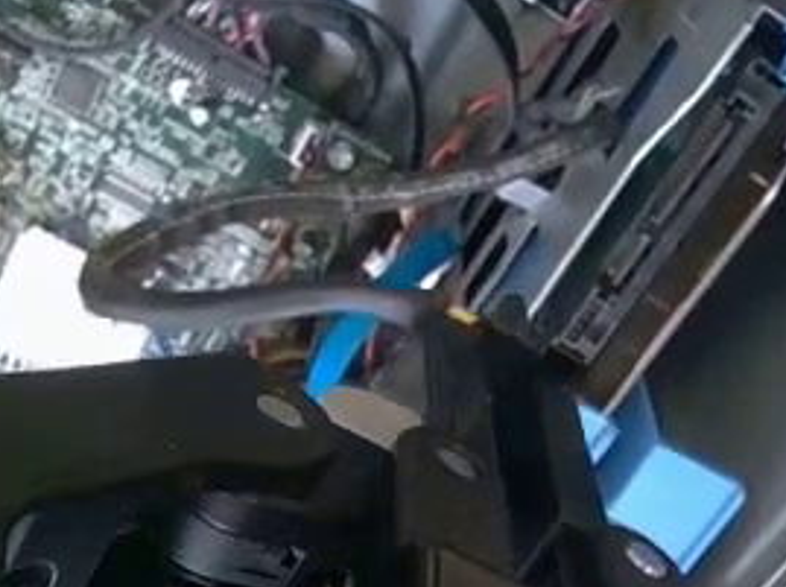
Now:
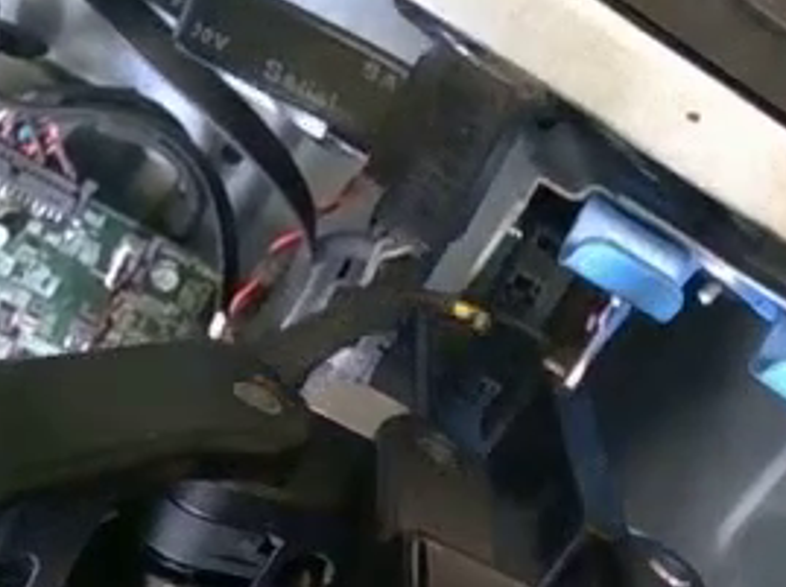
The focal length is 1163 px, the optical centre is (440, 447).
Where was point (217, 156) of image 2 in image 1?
[393, 43]
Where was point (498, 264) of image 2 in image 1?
[720, 84]
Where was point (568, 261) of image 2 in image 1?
out of view
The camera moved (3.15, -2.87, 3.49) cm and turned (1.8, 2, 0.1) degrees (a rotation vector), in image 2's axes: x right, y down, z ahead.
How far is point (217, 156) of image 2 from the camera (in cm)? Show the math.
In image 1: (393, 43)
Lens distortion: small
Without the rotation = (393, 43) rotated by (-1.8, -2, -0.1) degrees = (352, 83)
Parallax in x = 352 - 217 = 135 px
Pixels from centre = 352 - 440 = -88 px
Depth = (focal length · move right - pixels from centre · move ahead) / parallax = (1163 · 3.15 - (-88) · 3.49) / 135 = (3663.45 - (-307.12)) / 135 = 3970.57 / 135 = 29.4 cm
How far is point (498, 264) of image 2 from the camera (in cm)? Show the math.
In image 1: (720, 84)
Lens distortion: small
Without the rotation = (720, 84) rotated by (-1.8, -2, -0.1) degrees = (674, 126)
Parallax in x = 674 - 498 = 176 px
Pixels from centre = 674 - 440 = 234 px
Depth = (focal length · move right - pixels from centre · move ahead) / parallax = (1163 · 3.15 - 234 · 3.49) / 176 = (3663.45 - 816.66) / 176 = 2846.79 / 176 = 16.2 cm
